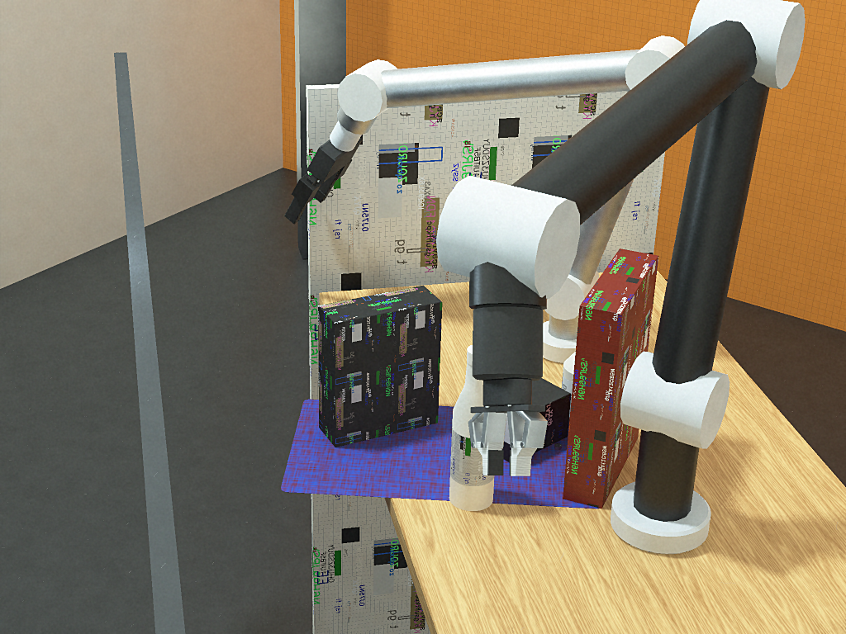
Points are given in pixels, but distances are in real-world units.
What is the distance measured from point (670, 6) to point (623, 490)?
2.66 m

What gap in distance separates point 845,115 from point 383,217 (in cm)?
205.4

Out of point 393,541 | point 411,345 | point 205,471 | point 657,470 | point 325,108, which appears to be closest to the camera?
point 657,470

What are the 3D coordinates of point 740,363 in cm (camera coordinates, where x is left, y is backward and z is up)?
(-93.1, -403.0, -13.7)

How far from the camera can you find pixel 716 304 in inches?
65.80

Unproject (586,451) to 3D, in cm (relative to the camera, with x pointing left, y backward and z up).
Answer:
(-21.9, -183.3, -17.9)

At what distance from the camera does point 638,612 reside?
5.477 ft

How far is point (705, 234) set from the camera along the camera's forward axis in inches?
64.61

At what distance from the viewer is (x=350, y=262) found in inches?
97.33

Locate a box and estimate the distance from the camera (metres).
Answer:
(378, 364), 1.954 metres

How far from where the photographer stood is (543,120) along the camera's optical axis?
2.43 metres

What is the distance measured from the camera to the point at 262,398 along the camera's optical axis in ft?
12.40

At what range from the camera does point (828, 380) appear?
3955 mm

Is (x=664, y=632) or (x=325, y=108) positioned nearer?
(x=664, y=632)

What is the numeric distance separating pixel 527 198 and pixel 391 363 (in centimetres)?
69.9

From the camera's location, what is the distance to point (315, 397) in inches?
101.68

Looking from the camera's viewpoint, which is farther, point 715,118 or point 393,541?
point 393,541

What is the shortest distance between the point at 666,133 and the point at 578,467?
565 millimetres
